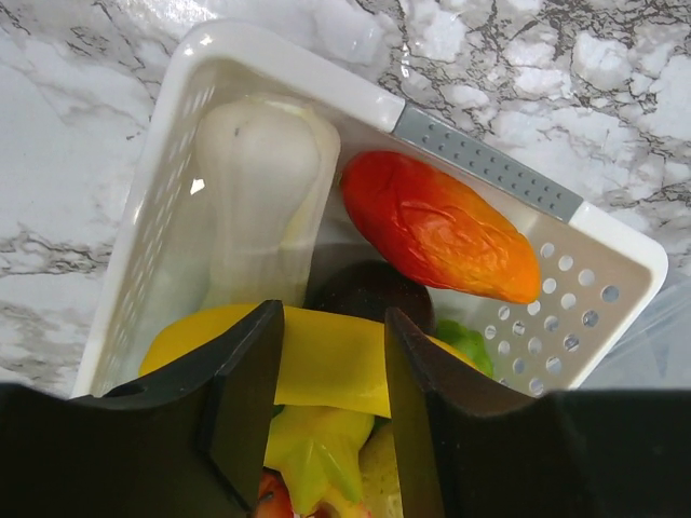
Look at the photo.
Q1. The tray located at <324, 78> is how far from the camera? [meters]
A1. 0.125 m.

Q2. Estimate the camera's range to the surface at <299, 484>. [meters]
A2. 0.159 m.

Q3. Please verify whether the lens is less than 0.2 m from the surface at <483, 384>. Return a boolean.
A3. True

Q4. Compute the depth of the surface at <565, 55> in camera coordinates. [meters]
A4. 0.215 m.

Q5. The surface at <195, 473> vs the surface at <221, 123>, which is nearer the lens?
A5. The surface at <195, 473>.

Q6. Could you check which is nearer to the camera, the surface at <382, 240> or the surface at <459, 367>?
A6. The surface at <459, 367>.

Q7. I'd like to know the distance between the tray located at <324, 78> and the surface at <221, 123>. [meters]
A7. 0.044 m.

